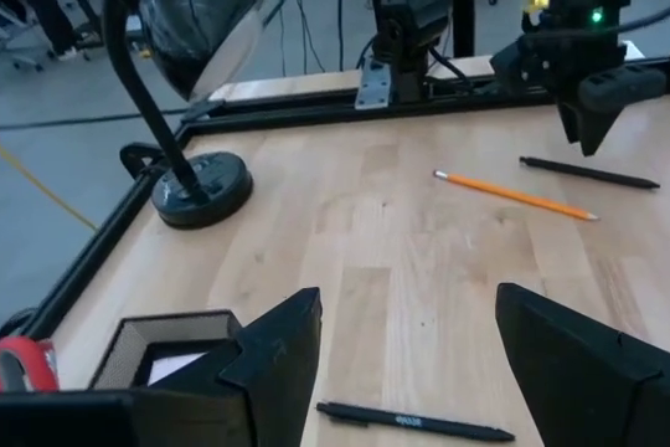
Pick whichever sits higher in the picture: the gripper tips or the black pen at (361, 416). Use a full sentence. In the picture, the gripper tips appear higher than the black pen at (361, 416).
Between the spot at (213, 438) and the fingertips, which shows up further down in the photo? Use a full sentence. In the photo, the spot at (213, 438) appears further down.
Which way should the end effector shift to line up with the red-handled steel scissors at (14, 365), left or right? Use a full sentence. For alignment with the red-handled steel scissors at (14, 365), the direction of travel is left.
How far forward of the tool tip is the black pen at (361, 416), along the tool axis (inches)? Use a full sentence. The approach-axis offset between the TCP and the black pen at (361, 416) is 5 inches.
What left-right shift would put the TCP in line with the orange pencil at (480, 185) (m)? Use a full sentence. The lateral move that lines the hand up with the orange pencil at (480, 185) is 0.12 metres to the right.
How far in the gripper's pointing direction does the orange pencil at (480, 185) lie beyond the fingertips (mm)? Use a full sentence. In the pointing direction, the distance still to close between the jaws and the orange pencil at (480, 185) is 357 millimetres.
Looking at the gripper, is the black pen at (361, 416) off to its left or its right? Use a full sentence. From the hand's current position, the black pen at (361, 416) is to the left.
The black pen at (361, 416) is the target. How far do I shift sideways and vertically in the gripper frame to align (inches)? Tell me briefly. Shift 1 inch to the left and 7 inches down.
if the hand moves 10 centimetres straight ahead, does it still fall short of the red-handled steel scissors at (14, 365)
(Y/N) N
